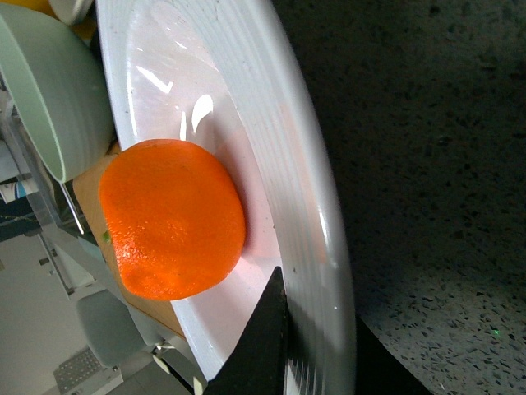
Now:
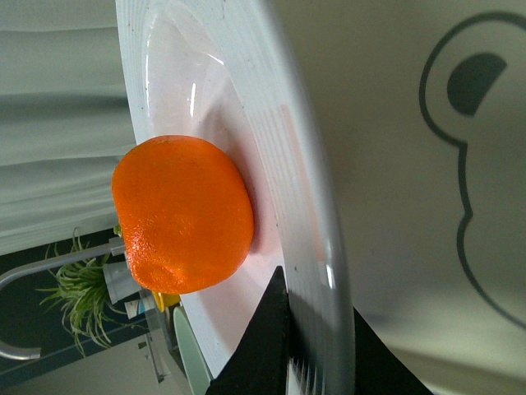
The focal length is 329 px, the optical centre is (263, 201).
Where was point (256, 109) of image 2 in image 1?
moved
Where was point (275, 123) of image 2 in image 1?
moved
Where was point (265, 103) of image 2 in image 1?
moved
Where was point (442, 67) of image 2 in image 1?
out of view
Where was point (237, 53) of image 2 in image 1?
moved
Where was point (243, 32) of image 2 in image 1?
moved
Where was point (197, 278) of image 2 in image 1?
moved
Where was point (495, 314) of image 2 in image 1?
out of view
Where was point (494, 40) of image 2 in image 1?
out of view
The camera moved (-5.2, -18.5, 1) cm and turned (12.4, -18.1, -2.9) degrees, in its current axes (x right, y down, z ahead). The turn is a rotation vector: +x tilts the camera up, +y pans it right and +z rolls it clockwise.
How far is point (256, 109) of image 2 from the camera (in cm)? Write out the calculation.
Match in image 1: it moved, so can't triangulate
Estimated depth ~ 6.7 cm
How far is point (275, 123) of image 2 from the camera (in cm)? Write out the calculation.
Match in image 1: it moved, so can't triangulate
Estimated depth ~ 6.1 cm
